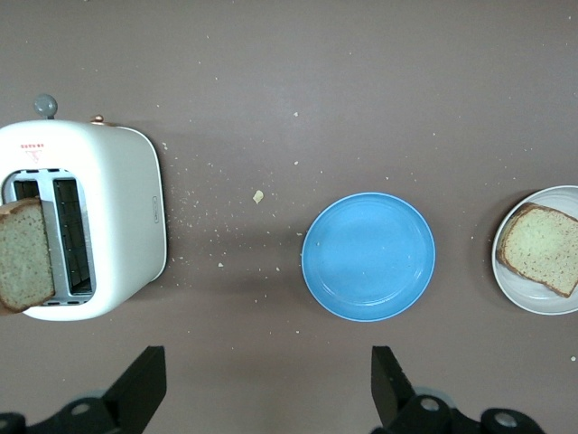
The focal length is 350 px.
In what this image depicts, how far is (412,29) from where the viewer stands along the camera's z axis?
48.7 centimetres

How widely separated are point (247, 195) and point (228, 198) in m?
0.03

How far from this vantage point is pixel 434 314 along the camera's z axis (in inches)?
22.02

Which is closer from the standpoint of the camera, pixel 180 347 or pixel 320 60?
pixel 320 60

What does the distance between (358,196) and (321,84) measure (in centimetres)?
16.9

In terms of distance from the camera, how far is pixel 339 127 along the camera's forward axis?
0.51 meters

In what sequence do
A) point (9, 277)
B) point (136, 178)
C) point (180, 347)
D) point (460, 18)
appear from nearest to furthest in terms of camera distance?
point (9, 277) < point (136, 178) < point (460, 18) < point (180, 347)

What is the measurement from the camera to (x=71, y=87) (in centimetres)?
49.9

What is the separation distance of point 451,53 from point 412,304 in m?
0.38

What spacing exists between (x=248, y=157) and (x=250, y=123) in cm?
4.9

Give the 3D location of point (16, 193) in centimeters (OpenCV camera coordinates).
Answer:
(-29.4, -2.9, 37.1)

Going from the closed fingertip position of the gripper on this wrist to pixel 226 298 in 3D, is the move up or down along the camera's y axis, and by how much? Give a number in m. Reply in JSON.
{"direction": "down", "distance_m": 0.061}

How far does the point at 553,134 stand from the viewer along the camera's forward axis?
0.51 metres

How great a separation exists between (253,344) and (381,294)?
0.725 feet

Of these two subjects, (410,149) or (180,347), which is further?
(180,347)

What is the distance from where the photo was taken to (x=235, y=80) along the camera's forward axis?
0.50m

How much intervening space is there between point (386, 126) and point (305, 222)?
0.608ft

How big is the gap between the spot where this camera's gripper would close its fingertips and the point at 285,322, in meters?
0.41

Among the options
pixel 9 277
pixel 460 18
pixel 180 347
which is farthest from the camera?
pixel 180 347

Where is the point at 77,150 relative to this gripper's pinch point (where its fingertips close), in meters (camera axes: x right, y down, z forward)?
(-0.211, -0.135, 0.193)

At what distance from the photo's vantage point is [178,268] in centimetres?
54.5

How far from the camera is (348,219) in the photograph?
52.5cm

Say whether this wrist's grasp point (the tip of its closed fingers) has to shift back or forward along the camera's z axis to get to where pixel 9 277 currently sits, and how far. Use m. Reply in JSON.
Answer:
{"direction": "forward", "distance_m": 0.162}

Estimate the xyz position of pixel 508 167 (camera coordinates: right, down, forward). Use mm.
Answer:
(325, -80, 520)

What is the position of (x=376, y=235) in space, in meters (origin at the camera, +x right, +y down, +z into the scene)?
(0.127, 0.022, 0.530)

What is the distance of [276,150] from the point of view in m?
0.52
